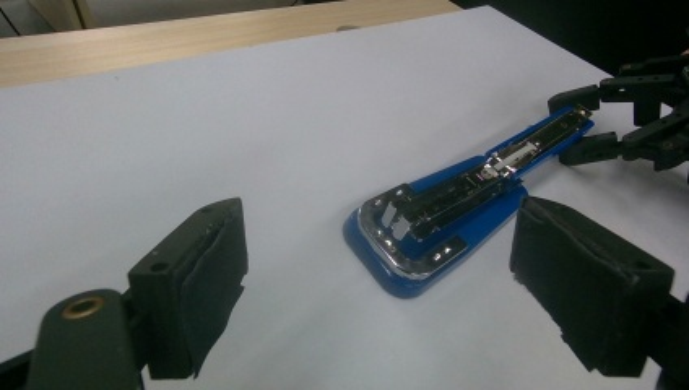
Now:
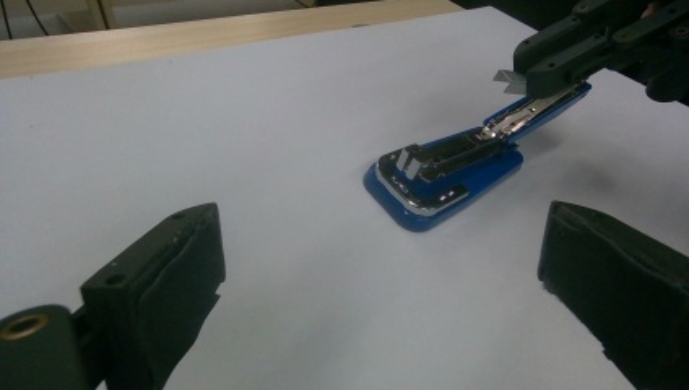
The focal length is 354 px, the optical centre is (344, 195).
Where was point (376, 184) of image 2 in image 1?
[357, 237]
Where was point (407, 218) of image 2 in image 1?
[394, 283]
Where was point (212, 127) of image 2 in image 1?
[163, 163]
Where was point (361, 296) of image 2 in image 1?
out of view
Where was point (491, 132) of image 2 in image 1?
[493, 170]
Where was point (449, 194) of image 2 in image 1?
[444, 251]
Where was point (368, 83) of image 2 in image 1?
[353, 101]
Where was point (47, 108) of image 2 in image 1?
out of view
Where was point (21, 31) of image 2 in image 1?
out of view
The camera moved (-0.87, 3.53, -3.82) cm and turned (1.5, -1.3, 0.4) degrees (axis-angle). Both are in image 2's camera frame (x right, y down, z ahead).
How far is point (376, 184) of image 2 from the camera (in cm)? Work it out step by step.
In image 1: (357, 237)
Lens distortion: small
Corrected for the turn = (357, 237) rotated by (-1.5, 1.3, -0.4) degrees = (365, 246)
Parallax in y = 246 − 184 = 62 px
Pixels from centre = 246 − 195 = 51 px
Depth = (focal length × move down − pixels from centre × move ahead) / parallax = (354 × 3.53 − 51 × (-3.82)) / 62 = (1249.62 − (-194.82)) / 62 = 1444.44 / 62 = 23.3 cm
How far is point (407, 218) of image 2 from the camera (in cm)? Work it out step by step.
In image 1: (394, 283)
Lens distortion: small
Corrected for the turn = (394, 283) rotated by (-1.5, 1.3, -0.4) degrees = (403, 293)
Parallax in y = 293 − 218 = 75 px
Pixels from centre = 293 − 195 = 98 px
Depth = (focal length × move down − pixels from centre × move ahead) / parallax = (354 × 3.53 − 98 × (-3.82)) / 75 = (1249.62 − (-374.36)) / 75 = 1623.98 / 75 = 21.7 cm
